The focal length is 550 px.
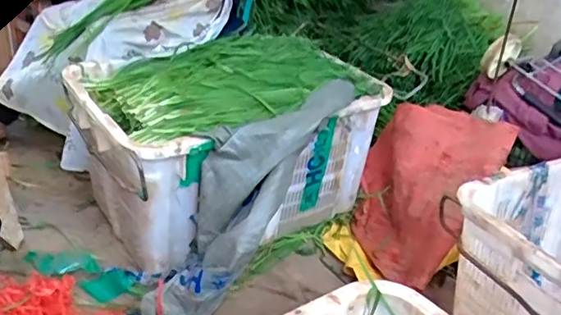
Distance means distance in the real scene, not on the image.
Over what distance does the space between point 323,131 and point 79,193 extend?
31.21 inches

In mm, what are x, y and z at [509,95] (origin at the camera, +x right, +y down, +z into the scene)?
(744, -201, 1787)

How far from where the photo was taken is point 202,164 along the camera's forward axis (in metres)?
1.111

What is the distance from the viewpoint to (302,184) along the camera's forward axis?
4.518 ft

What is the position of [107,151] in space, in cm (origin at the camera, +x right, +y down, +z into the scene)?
(-36.5, -1.3, 116.1)

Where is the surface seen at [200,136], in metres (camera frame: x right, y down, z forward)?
(-0.157, -0.041, 1.083)

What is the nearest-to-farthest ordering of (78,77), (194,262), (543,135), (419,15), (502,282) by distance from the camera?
(502,282)
(194,262)
(78,77)
(543,135)
(419,15)

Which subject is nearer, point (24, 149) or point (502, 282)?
point (502, 282)

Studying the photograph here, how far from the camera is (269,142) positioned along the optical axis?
1.091m

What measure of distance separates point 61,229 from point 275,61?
69.6 cm

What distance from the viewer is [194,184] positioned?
1134 mm

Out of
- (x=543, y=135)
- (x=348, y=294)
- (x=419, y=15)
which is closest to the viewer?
(x=348, y=294)

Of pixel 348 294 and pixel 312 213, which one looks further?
pixel 312 213

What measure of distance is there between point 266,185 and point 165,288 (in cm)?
28.4

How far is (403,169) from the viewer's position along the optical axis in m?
1.584

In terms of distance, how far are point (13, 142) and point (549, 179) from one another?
1.570 m

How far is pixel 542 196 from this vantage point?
1188 mm

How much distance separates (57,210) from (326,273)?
0.736 metres

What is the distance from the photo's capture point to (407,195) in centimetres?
148.1

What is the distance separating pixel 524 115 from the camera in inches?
68.47

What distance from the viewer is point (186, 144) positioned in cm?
106.7

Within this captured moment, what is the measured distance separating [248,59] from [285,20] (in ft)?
3.886

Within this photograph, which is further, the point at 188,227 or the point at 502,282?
the point at 188,227
